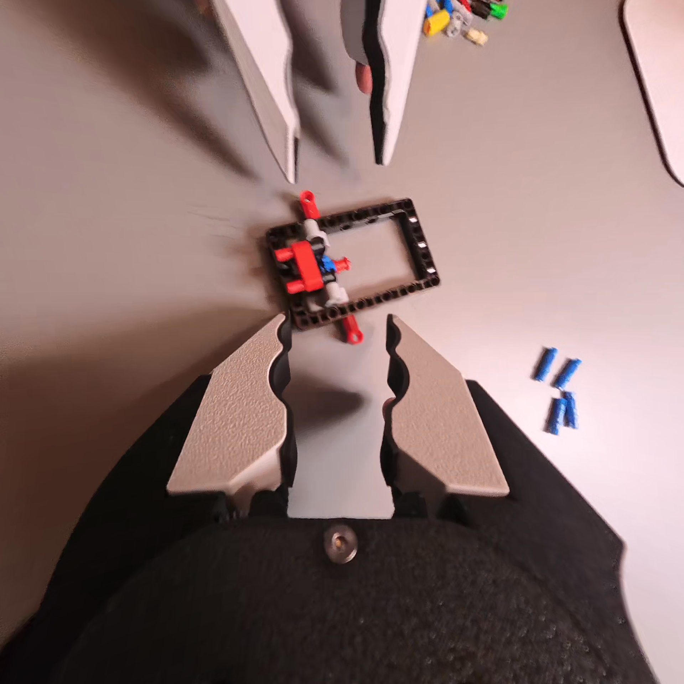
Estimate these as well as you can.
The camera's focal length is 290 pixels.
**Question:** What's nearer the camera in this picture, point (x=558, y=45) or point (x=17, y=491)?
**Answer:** point (x=17, y=491)

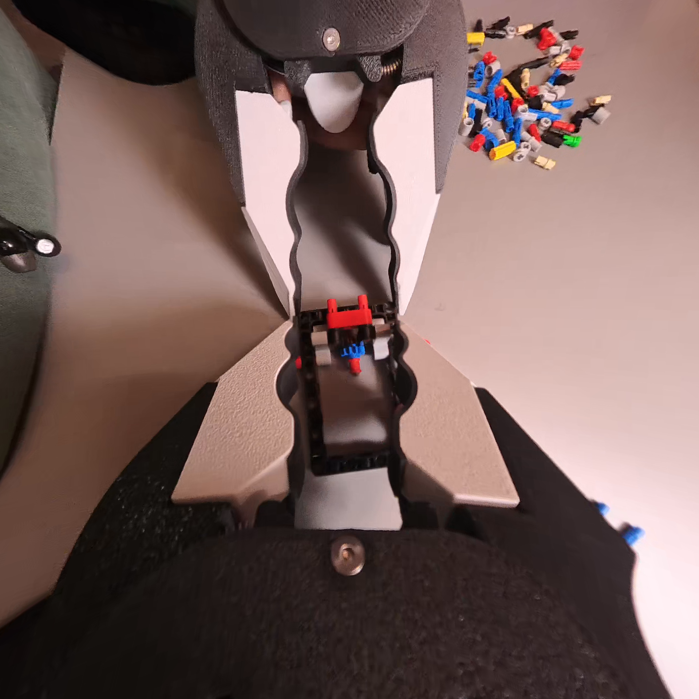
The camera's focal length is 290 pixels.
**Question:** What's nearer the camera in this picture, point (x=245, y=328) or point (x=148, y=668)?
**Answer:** point (x=148, y=668)

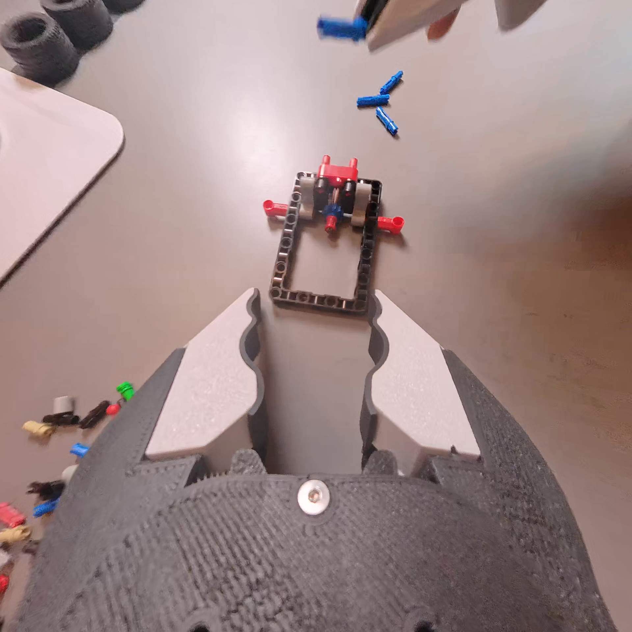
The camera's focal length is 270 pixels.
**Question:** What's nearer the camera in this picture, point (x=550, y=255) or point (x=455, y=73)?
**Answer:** point (x=550, y=255)

